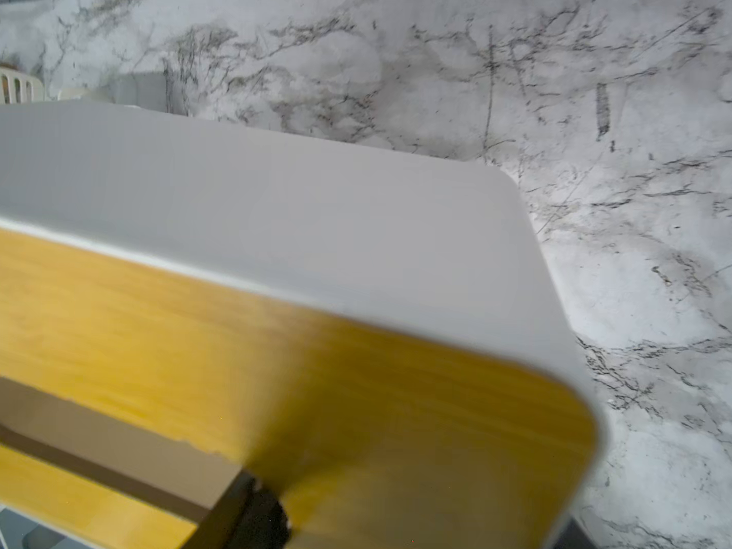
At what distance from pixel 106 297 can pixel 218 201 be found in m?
0.02

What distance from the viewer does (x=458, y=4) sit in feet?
1.01

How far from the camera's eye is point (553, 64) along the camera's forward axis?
0.29 meters

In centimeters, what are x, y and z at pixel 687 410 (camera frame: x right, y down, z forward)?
(27.4, 10.8, 27.9)

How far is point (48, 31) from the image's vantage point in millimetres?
476

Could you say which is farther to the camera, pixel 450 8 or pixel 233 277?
pixel 450 8

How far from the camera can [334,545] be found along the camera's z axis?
0.224ft

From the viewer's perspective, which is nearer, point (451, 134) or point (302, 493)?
point (302, 493)

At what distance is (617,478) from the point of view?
0.30 meters

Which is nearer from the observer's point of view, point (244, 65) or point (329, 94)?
point (329, 94)

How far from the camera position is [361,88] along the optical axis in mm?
346

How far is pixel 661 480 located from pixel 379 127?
0.40 m

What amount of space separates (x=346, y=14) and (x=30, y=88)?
0.44 metres

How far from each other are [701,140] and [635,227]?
8.0 cm

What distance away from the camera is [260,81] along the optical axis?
1.272ft

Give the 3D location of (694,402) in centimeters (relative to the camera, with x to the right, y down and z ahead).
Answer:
(27.9, 10.1, 27.7)

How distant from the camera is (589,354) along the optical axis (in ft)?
0.98

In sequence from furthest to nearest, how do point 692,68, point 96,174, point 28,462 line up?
1. point 692,68
2. point 28,462
3. point 96,174

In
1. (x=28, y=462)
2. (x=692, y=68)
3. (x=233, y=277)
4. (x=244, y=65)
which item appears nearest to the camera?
(x=233, y=277)

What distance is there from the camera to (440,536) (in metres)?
0.06

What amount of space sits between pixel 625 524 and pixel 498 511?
0.37 metres

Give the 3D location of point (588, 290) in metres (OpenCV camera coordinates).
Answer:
(0.200, 0.013, 0.295)

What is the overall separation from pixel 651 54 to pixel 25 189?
39.3 centimetres
